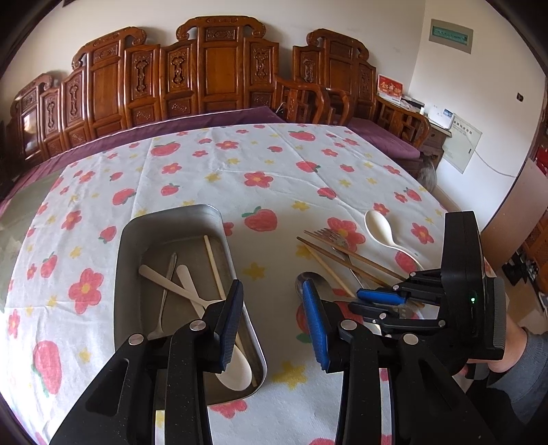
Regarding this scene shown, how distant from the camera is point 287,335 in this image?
0.200 metres

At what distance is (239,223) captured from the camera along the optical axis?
301 millimetres

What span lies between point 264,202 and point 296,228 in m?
0.072

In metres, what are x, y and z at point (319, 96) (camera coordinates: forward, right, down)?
(0.688, 0.179, -0.534)

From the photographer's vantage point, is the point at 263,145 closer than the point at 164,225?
No

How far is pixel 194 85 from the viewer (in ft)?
2.975

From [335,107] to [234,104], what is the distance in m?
0.582

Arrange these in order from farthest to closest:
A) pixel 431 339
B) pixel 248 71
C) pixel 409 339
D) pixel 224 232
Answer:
pixel 248 71
pixel 224 232
pixel 431 339
pixel 409 339

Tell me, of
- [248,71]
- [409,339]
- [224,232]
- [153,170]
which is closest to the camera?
[409,339]

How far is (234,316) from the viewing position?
9.4 cm

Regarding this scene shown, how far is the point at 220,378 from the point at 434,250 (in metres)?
0.392

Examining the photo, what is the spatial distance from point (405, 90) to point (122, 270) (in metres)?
2.263

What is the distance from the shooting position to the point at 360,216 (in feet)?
1.123

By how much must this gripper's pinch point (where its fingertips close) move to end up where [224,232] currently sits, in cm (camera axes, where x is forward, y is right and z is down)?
(8.8, -5.2, -3.5)

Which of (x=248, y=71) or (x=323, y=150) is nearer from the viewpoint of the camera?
(x=323, y=150)

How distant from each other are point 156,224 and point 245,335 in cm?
16.7

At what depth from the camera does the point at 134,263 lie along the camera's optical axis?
0.214m

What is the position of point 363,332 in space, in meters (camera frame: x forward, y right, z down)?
(0.072, 0.036, 0.040)

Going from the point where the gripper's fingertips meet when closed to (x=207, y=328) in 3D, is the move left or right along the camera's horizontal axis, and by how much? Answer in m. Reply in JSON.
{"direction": "left", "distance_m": 0.027}

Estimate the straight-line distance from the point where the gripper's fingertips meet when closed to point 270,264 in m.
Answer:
0.130

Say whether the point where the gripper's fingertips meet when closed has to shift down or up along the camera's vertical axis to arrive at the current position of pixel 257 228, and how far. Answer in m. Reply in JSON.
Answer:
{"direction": "up", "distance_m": 0.042}

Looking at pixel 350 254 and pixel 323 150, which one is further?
pixel 323 150

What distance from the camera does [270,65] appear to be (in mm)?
973

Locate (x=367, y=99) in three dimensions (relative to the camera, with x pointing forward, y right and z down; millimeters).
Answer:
(1256, 719, -1024)

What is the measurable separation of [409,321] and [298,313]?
0.386 feet

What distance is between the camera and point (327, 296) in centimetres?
23.1

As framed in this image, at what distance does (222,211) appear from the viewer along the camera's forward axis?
0.315 metres
